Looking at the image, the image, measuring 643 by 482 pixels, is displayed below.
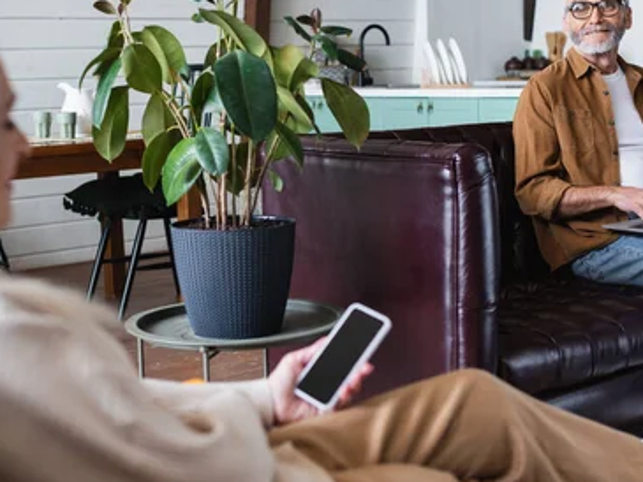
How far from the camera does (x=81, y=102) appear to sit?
486 cm

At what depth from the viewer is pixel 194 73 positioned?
5739 millimetres

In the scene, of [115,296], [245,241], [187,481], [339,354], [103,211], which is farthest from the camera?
[115,296]

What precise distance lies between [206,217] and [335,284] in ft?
1.55

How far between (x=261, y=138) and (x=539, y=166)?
1200mm

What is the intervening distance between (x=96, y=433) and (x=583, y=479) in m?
0.78

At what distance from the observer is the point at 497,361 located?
9.29 ft

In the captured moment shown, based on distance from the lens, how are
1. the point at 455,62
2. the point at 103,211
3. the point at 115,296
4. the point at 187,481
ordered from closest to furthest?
the point at 187,481, the point at 103,211, the point at 115,296, the point at 455,62

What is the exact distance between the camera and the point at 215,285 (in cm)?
267

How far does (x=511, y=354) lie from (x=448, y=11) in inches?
224

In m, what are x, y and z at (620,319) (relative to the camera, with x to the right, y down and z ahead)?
(0.77, 0.20, 3.10)

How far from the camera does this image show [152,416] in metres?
1.22

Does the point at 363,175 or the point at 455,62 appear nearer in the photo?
the point at 363,175

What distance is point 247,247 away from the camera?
266cm

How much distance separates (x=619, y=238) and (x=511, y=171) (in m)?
0.40

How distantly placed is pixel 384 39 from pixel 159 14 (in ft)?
5.80

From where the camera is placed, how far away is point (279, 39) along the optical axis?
740cm

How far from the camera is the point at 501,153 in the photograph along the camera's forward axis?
3.63 meters

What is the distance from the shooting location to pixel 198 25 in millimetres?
7122

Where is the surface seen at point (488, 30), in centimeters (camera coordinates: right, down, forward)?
(118, -149, 850)

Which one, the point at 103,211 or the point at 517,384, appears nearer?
the point at 517,384

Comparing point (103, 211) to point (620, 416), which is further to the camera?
point (103, 211)

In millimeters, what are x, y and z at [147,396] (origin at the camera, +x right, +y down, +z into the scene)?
(-179, 160, 1244)
